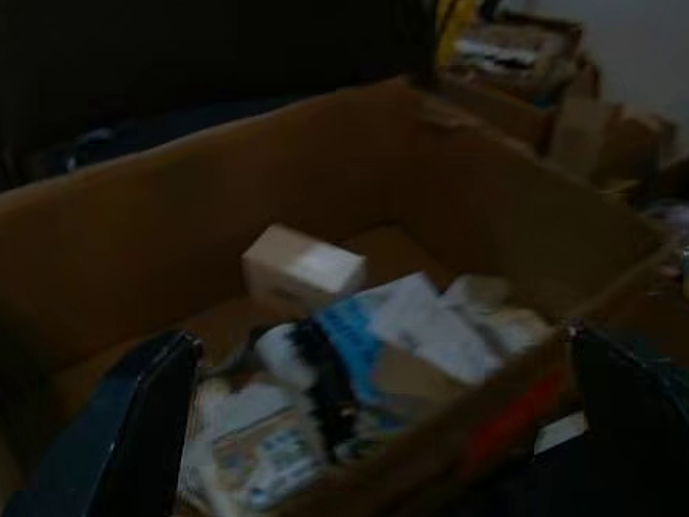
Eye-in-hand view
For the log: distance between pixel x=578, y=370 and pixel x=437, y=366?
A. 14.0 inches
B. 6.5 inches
A

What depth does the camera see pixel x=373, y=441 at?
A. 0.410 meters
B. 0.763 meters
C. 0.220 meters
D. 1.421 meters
A

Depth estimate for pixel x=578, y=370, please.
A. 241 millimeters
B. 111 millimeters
B

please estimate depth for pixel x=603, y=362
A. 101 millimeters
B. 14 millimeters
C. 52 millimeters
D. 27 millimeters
A

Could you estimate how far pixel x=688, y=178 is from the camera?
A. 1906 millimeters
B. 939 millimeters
B

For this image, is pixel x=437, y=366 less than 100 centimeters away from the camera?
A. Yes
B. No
A

